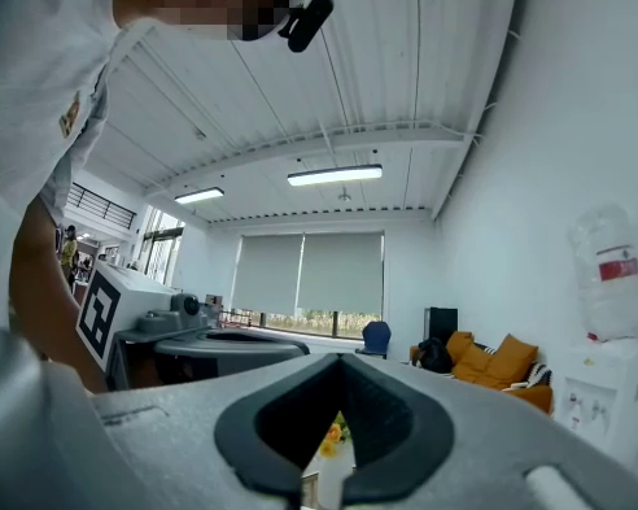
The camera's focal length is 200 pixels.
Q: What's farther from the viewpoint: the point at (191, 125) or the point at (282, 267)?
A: the point at (282, 267)
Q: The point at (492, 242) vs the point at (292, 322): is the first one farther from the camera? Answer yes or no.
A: no
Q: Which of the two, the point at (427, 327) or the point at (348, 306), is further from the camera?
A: the point at (348, 306)
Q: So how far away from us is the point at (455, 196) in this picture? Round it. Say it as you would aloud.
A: two hundred forty-seven centimetres
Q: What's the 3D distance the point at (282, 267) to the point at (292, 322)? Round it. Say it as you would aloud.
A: one hundred twenty centimetres
